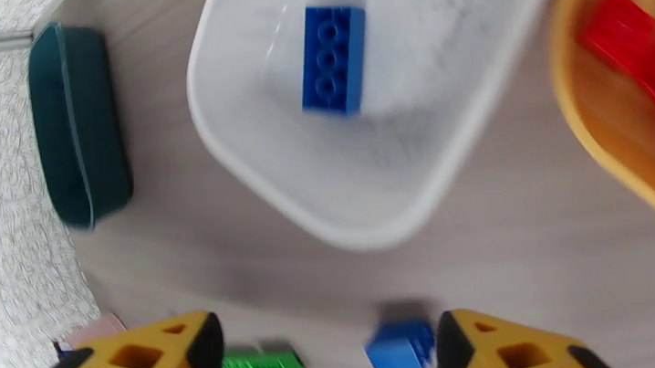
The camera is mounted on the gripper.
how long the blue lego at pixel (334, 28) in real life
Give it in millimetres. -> 62 millimetres
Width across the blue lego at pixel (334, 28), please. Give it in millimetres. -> 35 millimetres
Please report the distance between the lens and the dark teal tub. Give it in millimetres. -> 315 millimetres
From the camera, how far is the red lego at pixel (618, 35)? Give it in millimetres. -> 134 millimetres
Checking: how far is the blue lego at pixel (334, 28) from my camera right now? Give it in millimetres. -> 220 millimetres
